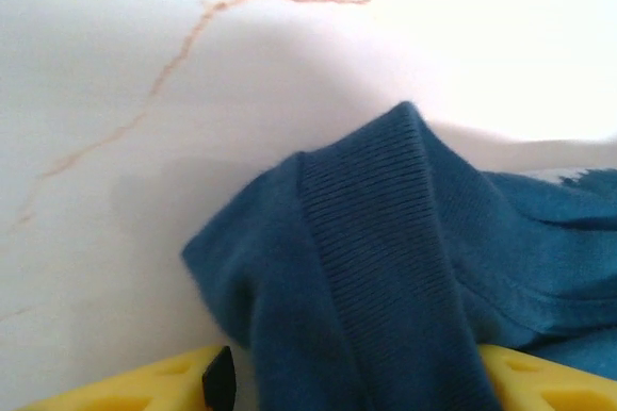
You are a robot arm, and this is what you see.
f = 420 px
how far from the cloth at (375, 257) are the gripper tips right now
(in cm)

roughly 3.4 cm

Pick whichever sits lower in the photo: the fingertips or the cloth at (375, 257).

the fingertips

